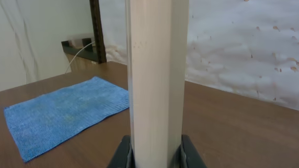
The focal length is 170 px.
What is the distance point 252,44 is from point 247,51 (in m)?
0.019

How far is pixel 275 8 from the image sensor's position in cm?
37.1

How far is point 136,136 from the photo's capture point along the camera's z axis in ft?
0.233

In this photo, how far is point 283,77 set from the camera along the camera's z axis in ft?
1.291

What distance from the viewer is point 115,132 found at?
37.6cm

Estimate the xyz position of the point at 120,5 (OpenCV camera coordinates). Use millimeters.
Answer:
(-128, -347, 761)

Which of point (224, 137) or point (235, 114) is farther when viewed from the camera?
point (235, 114)

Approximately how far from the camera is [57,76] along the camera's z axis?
769 millimetres

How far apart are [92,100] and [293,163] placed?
0.483 m

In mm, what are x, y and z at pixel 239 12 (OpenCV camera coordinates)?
(228, -182, 426)

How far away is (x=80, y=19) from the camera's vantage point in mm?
1574

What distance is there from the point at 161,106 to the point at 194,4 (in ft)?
1.722

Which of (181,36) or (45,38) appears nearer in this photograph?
(181,36)

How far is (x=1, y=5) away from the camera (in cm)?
120.4

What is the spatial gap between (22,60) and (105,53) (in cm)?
85.2

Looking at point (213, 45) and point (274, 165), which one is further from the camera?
point (213, 45)

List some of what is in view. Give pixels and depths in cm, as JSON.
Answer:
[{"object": "plain pale wall", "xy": [35, 32], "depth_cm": 137.7}, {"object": "dark post", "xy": [96, 26], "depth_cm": 91.8}]

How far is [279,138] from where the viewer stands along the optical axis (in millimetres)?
312
